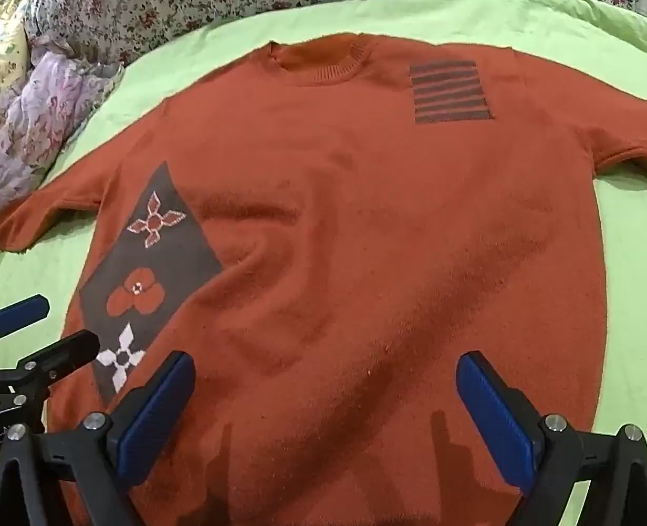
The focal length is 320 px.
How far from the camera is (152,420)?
0.244 feet

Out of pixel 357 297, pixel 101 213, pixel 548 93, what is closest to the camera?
pixel 357 297

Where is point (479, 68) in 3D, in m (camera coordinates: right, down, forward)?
(0.150, -0.188, 0.248)

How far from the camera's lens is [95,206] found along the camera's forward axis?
0.300 m

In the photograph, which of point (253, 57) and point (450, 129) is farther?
point (253, 57)

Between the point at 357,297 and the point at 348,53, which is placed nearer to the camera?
the point at 357,297

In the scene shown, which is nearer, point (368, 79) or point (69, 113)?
point (368, 79)

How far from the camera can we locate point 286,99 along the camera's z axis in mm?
317

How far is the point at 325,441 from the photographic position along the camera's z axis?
5.53 inches

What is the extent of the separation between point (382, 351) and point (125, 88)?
0.611 m

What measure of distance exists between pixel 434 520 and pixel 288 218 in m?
0.210

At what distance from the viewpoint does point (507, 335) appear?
0.471 ft

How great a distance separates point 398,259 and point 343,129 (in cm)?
14.2

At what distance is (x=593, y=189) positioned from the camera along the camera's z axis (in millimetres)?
163

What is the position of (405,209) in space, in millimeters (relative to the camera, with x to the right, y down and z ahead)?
(55, -36, 212)

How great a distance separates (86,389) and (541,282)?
0.324 metres

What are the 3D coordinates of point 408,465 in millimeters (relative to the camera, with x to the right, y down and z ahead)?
(41, 96, 130)

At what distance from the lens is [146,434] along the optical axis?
0.070m

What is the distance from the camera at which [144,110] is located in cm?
40.6

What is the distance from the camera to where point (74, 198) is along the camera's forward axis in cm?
29.9

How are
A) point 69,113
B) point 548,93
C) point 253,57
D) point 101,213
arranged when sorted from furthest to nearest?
point 69,113 → point 253,57 → point 101,213 → point 548,93

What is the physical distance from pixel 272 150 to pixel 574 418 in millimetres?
292

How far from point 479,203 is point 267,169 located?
16.7 cm
